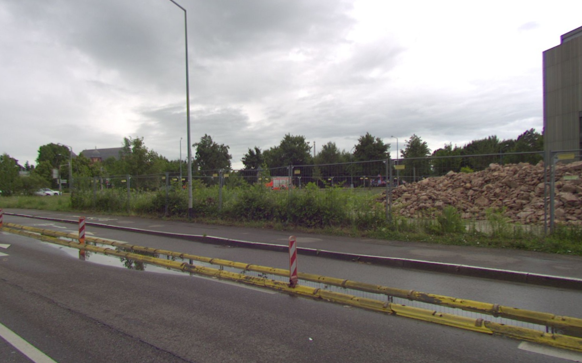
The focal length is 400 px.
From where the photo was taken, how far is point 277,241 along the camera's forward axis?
10.7m

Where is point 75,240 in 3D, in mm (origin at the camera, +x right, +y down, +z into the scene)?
(-6525, 1723, 11752)

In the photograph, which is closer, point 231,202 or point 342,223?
point 342,223

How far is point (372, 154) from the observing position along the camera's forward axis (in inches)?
2871

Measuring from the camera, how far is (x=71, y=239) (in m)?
11.9

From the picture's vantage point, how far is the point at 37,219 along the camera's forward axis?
19706 mm

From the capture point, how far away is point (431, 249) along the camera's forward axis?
8803mm

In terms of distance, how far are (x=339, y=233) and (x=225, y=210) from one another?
18.3 ft

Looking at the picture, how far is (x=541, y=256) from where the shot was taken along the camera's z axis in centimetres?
790

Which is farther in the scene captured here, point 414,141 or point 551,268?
point 414,141

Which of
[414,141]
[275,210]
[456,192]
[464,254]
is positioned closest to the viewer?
[464,254]

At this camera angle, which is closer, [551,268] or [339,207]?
[551,268]

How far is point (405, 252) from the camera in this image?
28.6ft

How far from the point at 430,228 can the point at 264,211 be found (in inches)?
227

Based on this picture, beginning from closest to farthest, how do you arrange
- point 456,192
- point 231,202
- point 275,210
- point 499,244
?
point 499,244 → point 275,210 → point 231,202 → point 456,192

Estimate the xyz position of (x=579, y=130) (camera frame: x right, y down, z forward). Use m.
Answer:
(45.59, -7.92, 67.36)

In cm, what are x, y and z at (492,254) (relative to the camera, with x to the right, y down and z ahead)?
(393, 139, 818)

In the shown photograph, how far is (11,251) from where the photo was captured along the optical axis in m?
9.48

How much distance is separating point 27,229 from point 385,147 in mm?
65617

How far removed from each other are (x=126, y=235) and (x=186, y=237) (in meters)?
2.54

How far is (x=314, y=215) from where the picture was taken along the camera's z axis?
12457 millimetres

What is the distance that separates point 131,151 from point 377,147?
169ft

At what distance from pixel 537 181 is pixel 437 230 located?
28.5 ft
